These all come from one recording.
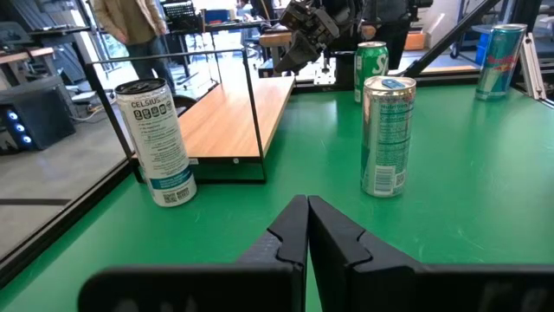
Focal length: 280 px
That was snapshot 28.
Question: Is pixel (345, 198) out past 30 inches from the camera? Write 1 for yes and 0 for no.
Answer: 0

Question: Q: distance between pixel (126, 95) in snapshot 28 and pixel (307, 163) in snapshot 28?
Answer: 10.2 inches

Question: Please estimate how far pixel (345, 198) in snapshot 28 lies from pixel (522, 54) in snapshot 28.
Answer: 22.0 inches

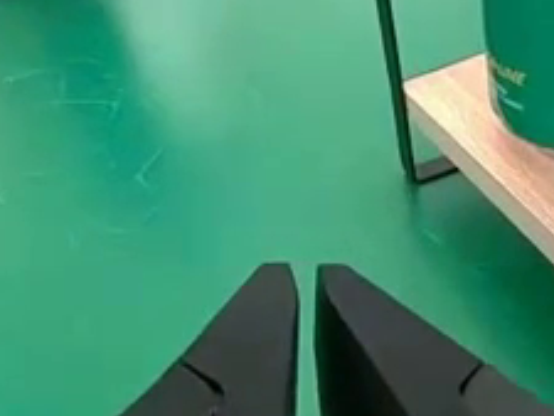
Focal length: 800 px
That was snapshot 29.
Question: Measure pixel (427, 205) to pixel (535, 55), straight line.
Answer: 4.2 inches

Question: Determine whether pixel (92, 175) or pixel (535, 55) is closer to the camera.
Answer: pixel (535, 55)

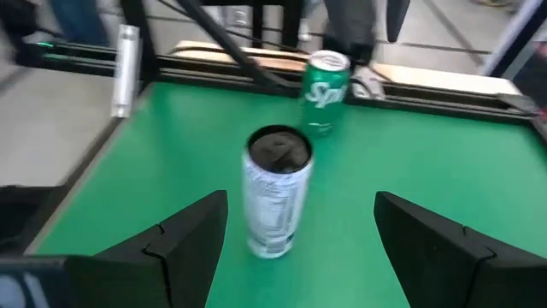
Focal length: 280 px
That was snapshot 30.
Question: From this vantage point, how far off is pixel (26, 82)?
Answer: 71.8 inches

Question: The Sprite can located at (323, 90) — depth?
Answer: 15.1 inches

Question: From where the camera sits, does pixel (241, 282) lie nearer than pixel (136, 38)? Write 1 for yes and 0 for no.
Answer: 1

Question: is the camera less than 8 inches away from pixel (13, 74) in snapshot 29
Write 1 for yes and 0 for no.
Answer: 0

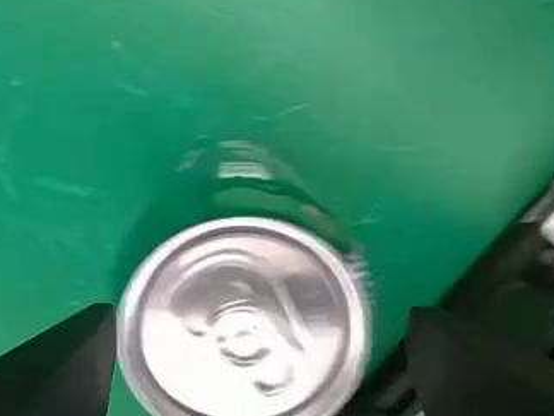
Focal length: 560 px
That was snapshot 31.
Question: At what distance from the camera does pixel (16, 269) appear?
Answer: 8.6 inches

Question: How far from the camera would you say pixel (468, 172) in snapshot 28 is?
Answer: 14.9 inches

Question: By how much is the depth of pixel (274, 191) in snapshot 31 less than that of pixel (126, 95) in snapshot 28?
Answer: 2.7 inches

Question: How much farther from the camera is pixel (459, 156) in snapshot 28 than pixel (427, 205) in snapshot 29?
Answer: 3.5 inches

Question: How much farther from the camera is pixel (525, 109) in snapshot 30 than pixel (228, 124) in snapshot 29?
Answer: 4.9 inches

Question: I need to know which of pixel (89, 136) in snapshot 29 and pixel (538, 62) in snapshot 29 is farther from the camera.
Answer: pixel (89, 136) in snapshot 29

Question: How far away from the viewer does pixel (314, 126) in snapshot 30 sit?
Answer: 17.2 inches

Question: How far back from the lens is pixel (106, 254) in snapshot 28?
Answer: 12.2 inches

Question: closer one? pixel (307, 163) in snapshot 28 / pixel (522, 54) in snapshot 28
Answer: pixel (307, 163) in snapshot 28

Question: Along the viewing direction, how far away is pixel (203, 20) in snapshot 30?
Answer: 17.2 inches

